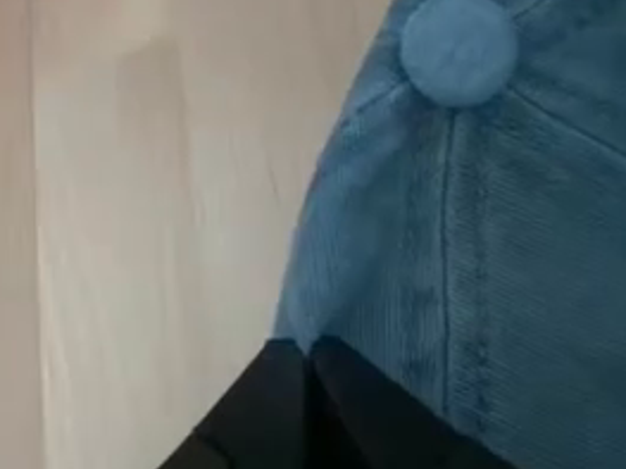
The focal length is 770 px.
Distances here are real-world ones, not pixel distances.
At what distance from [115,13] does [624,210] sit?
14.8cm

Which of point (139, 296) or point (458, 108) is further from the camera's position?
point (139, 296)

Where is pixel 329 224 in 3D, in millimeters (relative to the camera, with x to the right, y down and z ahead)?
(2, -1, 120)

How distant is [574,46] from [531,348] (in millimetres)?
51

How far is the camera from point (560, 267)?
0.128 meters

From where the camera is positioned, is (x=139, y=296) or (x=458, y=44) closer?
(x=458, y=44)

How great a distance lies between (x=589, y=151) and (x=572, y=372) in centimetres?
3.6

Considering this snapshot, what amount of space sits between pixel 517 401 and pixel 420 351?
0.017 m

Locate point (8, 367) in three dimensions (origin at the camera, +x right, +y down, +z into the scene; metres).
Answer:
(-0.080, 0.035, 0.194)

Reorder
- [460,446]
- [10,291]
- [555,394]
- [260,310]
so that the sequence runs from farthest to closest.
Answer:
1. [10,291]
2. [260,310]
3. [555,394]
4. [460,446]

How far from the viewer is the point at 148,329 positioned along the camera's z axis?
0.607 feet

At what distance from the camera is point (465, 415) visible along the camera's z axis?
122 mm

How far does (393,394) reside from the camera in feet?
0.285

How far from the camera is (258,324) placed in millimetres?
177

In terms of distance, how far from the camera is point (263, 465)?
0.222 feet

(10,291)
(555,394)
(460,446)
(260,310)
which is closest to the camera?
(460,446)

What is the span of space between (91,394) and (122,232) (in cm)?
4.1

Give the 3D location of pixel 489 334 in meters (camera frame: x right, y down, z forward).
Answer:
(0.027, 0.016, 0.124)

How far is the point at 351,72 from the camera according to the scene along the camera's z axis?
0.187 metres

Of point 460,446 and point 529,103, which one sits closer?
point 460,446

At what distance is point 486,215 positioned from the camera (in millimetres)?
128

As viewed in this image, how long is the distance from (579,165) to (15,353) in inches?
5.64

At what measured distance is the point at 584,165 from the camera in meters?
0.131
